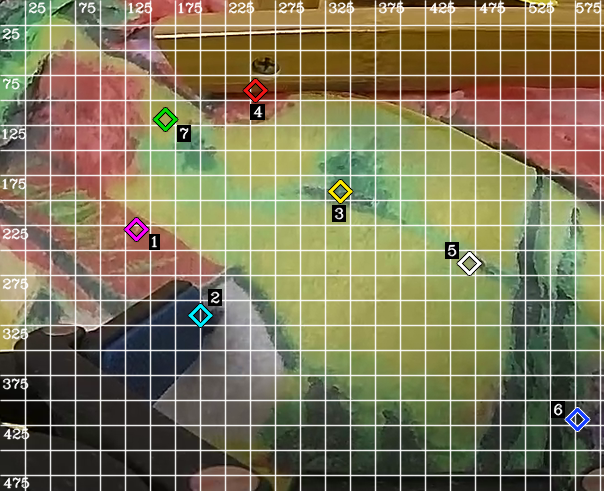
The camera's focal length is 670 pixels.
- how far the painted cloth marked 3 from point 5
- Roughly 3.9 cm in a straight line.
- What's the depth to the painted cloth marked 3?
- 17.6 cm, roughly.
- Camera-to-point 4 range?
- Somewhere near 19.6 cm.
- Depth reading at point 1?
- 18.0 cm or so.
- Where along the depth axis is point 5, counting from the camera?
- It's roughly 15.9 cm from the lens.
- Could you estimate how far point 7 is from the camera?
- It's roughly 20.3 cm from the lens.
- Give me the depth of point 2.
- It's 15.0 cm away.
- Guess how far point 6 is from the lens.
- I'd estimate 13.7 cm.
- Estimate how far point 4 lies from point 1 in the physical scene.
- That's roughly 5.5 cm.
